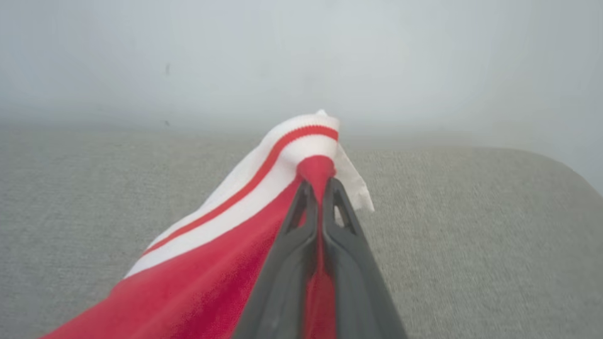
[request] Judging from the image, how far is pixel (589, 96) from pixel (574, 208) (meters)?
[reply] ~0.275m
[request] How far back from the lens is pixel (196, 147) (meters)?
[reply] ~0.281m
[request] What is the distance between the camera and pixel (512, 262) (meters)?
[reply] ~0.191m
[request] Pixel (176, 1) vs pixel (218, 156), which is nearer the lens?
[reply] pixel (218, 156)
[request] which one is more distant pixel (529, 171) or pixel (589, 96)
[reply] pixel (589, 96)
[request] depth from camera for pixel (574, 208)
(Unit: meters)
[reply] ~0.224m
